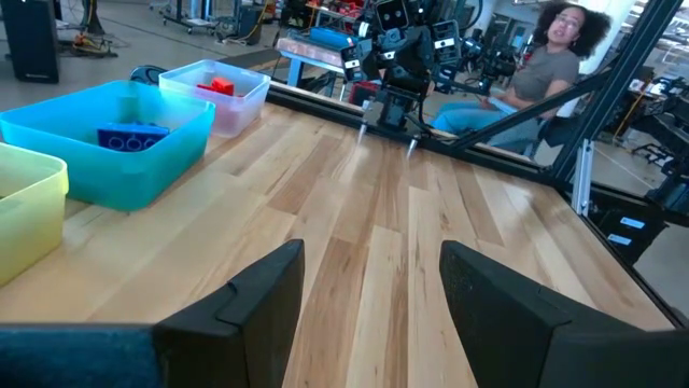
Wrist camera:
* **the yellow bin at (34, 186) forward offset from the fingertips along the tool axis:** 12 centimetres
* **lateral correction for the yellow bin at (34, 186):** left
